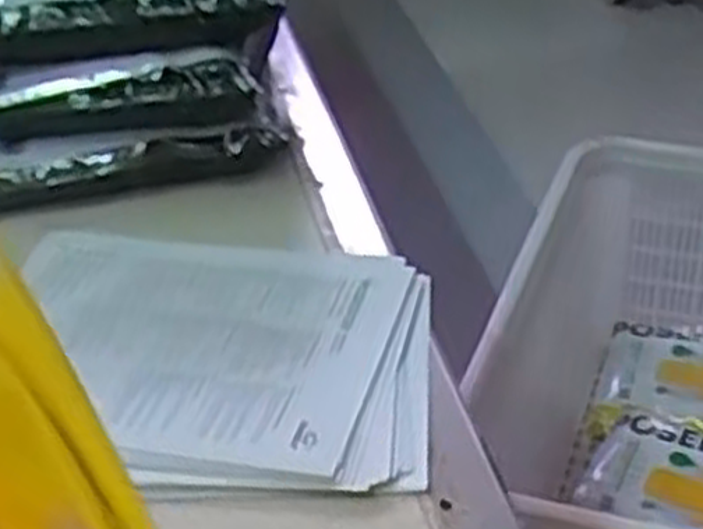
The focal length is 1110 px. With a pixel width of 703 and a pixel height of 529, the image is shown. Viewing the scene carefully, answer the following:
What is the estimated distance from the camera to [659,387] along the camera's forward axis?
1.925m

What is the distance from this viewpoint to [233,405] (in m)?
0.730

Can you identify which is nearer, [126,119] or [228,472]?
[228,472]

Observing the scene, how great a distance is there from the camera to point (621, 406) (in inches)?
78.29

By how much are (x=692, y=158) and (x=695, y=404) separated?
428 millimetres

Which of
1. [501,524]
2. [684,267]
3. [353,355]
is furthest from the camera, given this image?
[684,267]

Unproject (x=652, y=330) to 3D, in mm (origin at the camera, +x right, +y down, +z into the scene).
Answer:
(579, 127, 2119)

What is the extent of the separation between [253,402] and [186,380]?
51mm

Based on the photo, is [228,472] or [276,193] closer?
[228,472]

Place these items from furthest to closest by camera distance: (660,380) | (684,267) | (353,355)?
1. (684,267)
2. (660,380)
3. (353,355)

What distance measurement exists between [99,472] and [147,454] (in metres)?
0.365

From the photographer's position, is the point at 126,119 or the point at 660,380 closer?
the point at 126,119

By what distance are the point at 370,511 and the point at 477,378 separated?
1166mm

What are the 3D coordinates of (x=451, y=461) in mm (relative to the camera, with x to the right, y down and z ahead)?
(61, 120, 679)

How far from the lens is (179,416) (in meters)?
0.725

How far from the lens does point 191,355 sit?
768 mm

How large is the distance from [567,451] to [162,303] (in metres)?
1.224

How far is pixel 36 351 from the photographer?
35.6cm

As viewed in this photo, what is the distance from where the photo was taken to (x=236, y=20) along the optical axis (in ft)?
2.865

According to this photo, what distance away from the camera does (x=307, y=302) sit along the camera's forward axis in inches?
31.69

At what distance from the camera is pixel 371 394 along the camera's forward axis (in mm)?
727

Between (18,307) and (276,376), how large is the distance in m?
0.395

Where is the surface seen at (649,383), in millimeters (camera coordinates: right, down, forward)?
(552, 220, 2041)
